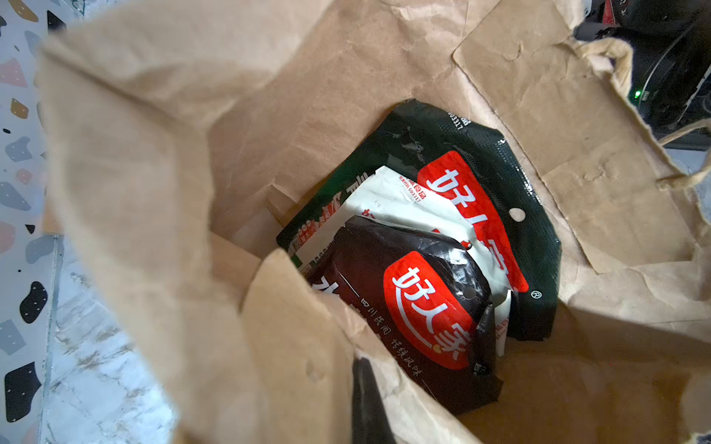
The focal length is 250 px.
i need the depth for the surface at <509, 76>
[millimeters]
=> It's 184 millimeters away.
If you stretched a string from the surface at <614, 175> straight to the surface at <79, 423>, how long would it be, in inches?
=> ~21.9 inches
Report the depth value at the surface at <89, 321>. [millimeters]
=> It's roughly 299 millimeters from the lens.
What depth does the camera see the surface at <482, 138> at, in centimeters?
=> Somewhere near 18.1 centimeters.
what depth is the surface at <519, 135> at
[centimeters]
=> Around 19.3 centimeters.
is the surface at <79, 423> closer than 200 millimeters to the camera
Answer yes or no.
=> No
